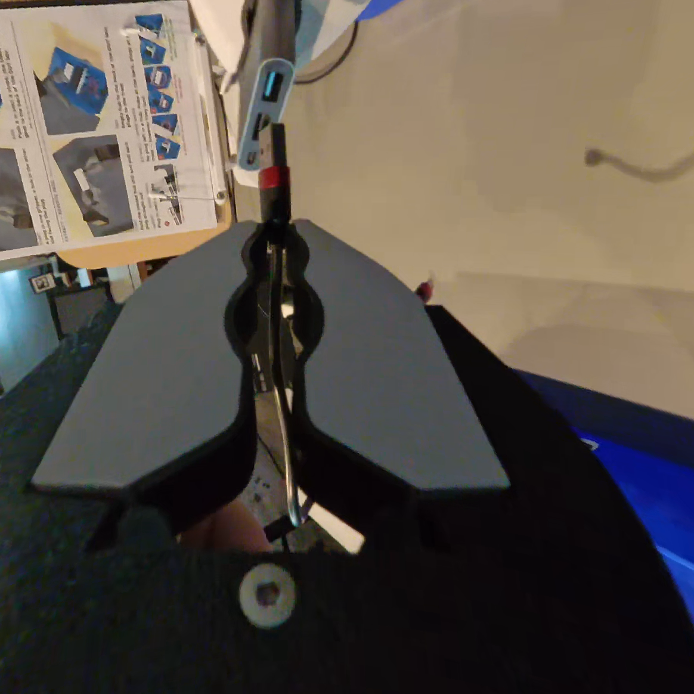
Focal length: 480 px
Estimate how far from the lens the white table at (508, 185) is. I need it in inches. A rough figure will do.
16 inches.
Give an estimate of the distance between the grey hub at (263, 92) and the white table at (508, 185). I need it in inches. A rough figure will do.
13 inches.
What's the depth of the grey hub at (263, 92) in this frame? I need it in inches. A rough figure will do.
5 inches.
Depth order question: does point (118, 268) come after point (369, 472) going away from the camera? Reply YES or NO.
YES.
